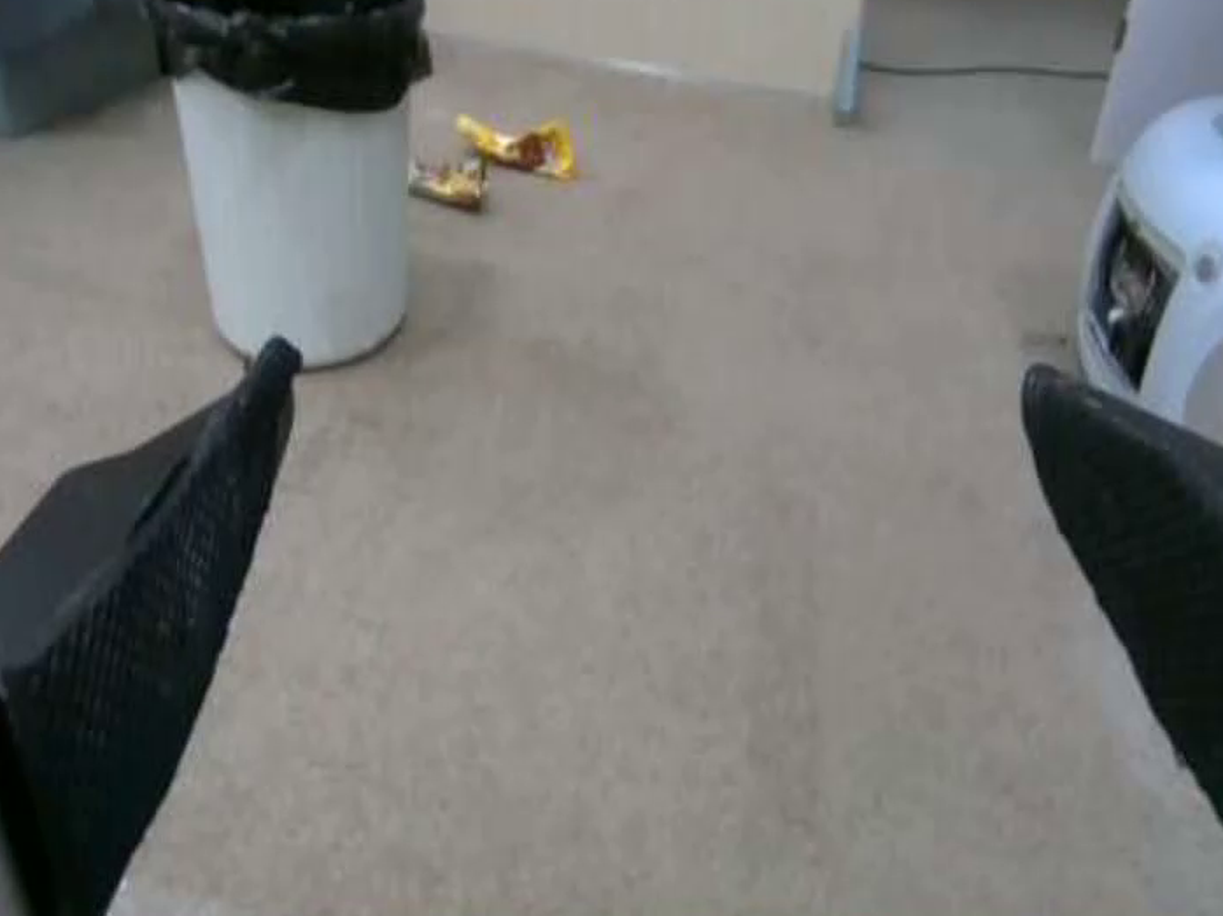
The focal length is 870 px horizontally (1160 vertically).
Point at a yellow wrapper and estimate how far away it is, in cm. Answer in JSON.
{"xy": [542, 151], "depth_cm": 128.9}
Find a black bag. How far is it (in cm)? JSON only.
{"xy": [319, 28], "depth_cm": 70.2}
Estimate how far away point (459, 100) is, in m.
1.51
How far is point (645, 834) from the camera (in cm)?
50.2
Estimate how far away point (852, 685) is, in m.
0.60
